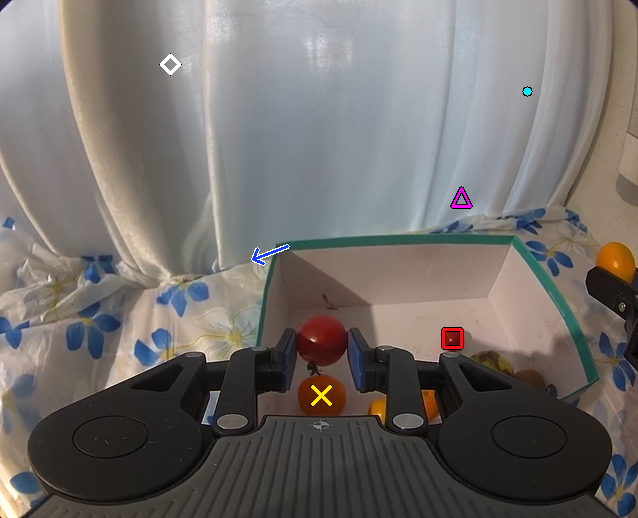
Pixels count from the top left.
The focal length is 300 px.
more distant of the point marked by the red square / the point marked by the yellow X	The point marked by the red square.
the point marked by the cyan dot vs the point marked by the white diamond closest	The point marked by the white diamond.
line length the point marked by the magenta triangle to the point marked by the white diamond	45.6 centimetres.
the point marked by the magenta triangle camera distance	44.7 centimetres.
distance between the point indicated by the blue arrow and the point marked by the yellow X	23.0 centimetres.
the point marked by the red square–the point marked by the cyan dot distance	37.8 centimetres.
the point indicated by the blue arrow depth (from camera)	41.9 centimetres.
